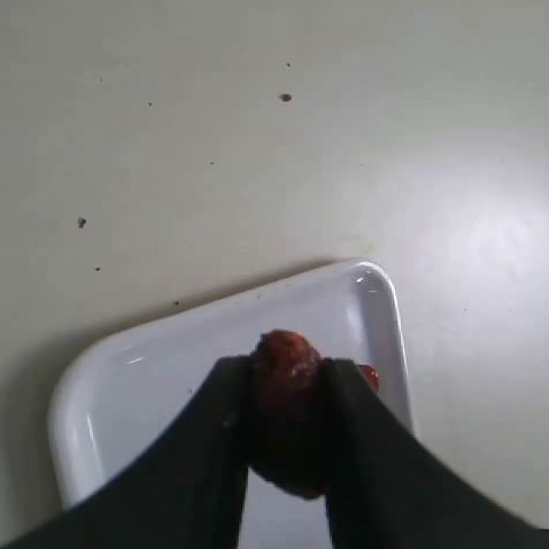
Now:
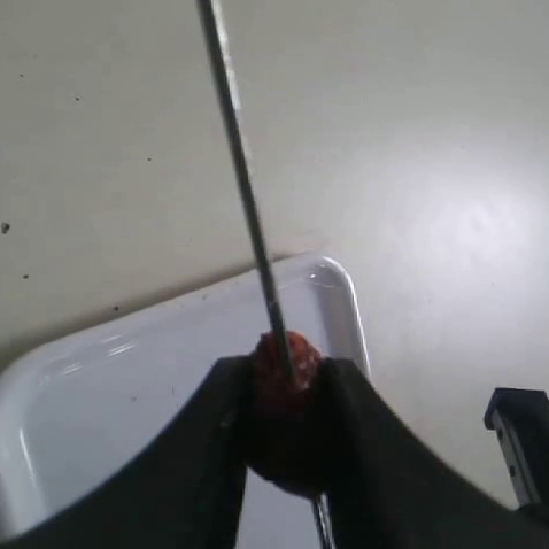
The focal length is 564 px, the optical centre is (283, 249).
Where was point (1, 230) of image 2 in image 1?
[78, 224]
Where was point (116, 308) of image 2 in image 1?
[177, 303]
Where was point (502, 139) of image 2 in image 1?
[539, 155]
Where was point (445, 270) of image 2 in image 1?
[481, 282]
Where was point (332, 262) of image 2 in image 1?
[375, 267]
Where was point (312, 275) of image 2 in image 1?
[358, 279]
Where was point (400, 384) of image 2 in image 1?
[435, 392]
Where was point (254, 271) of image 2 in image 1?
[303, 274]
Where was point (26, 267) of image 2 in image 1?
[99, 260]
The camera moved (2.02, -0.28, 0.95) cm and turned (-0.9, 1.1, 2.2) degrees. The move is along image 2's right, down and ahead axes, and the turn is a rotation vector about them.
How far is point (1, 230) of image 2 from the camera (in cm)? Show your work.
In image 1: (78, 224)
Lens distortion: small
Corrected for the turn = (78, 224) rotated by (0.9, -1.1, -2.2) degrees = (65, 223)
Parallax in x = 65 - 1 = 64 px
Pixels from centre = 65 - 283 = -218 px
Depth = (focal length * move right - pixels from centre * move ahead) / parallax = (564 * 2.02 - (-218) * 0.95) / 64 = (1139.28 - (-207.1)) / 64 = 1346.38 / 64 = 21.0 cm
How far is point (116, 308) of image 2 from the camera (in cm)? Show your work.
In image 1: (177, 303)
Lens distortion: small
Corrected for the turn = (177, 303) rotated by (0.9, -1.1, -2.2) degrees = (168, 299)
Parallax in x = 168 - 116 = 52 px
Pixels from centre = 168 - 283 = -115 px
Depth = (focal length * move right - pixels from centre * move ahead) / parallax = (564 * 2.02 - (-115) * 0.95) / 52 = (1139.28 - (-109.25)) / 52 = 1248.53 / 52 = 24.0 cm
